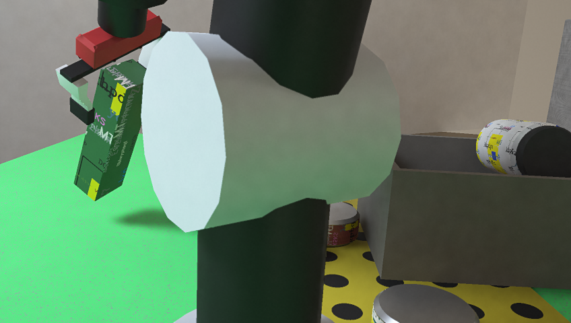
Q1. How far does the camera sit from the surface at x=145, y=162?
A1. 93.9 centimeters.

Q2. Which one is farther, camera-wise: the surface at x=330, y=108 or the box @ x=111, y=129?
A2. The box @ x=111, y=129.

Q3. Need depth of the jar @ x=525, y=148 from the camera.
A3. 54.0 centimeters.

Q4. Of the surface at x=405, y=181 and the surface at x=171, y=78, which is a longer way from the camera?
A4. The surface at x=405, y=181.

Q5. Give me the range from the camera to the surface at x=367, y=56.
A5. 30.3 centimeters.

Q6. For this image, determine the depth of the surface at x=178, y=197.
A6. 28.1 centimeters.

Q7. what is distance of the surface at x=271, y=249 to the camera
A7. 28.4 centimeters.

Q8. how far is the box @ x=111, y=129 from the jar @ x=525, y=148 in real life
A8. 45.1 centimeters.

